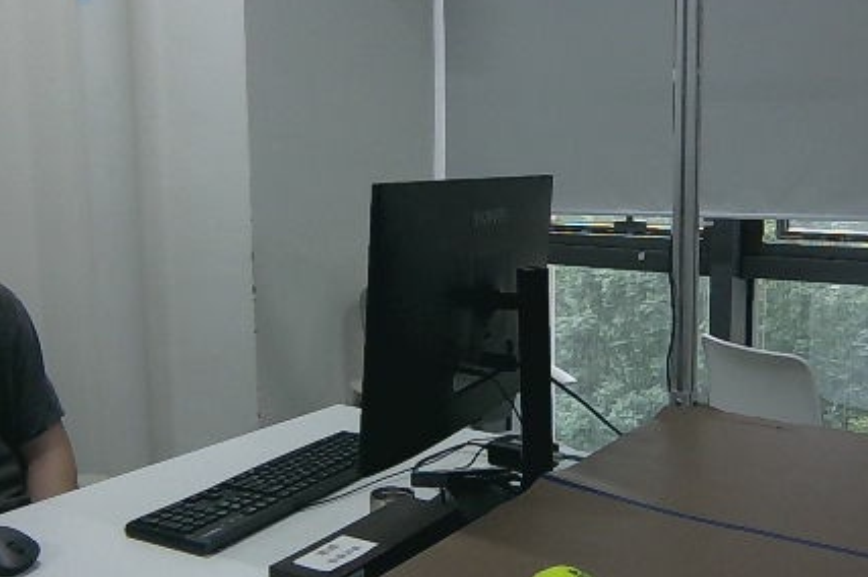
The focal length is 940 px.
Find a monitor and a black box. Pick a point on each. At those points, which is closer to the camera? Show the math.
Monitor: at (456, 246), depth ~ 114.7 cm
Black box: at (320, 573), depth ~ 94.0 cm
Depths: 94.0 < 114.7
Closer: black box
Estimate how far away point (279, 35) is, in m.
2.391
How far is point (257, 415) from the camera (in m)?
2.410
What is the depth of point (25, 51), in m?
2.492
